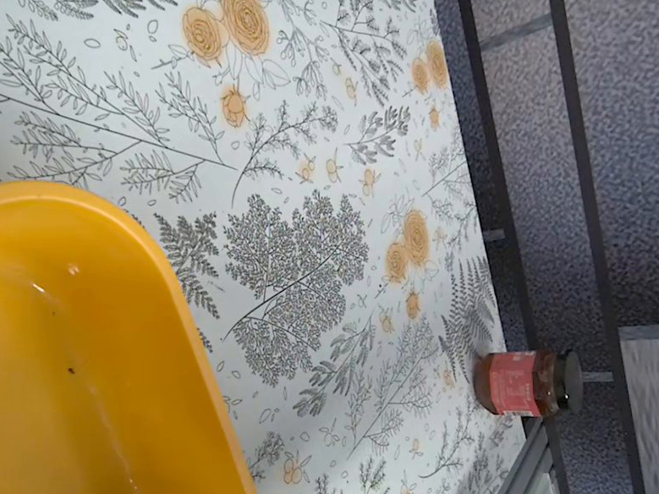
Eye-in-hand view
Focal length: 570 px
What's the length of the vector from pixel (391,92) to pixel (621,403)?
1: 8.5 inches
2: 16.5 inches
3: 31.9 inches
2
Which sits in front relative to the camera, pixel (281,311) or pixel (621,403)?
1: pixel (621,403)
2: pixel (281,311)
2
How far does pixel (419,134) lie from the point of view of this shot?
1: 36.7 inches
2: 65.6 inches
3: 20.5 inches
4: 117.3 inches
3
Camera-to-pixel (229,14) range?
1: 7.5 inches
2: 13.8 inches
2
From pixel (229,14), how far is pixel (71,482)?
1: 6.4 inches
2: 10.1 inches
2
How far do you reckon pixel (281,311) is from pixel (419,134)?
1: 15.7 inches
2: 9.5 inches
2
please estimate depth for pixel (71,482)
1: 18.6 inches
2: 8.9 inches
3: 4.2 inches
2
Is pixel (61,168) farther from the camera than pixel (391,92), or is it the other way around?
1: pixel (391,92)
2: pixel (61,168)
1
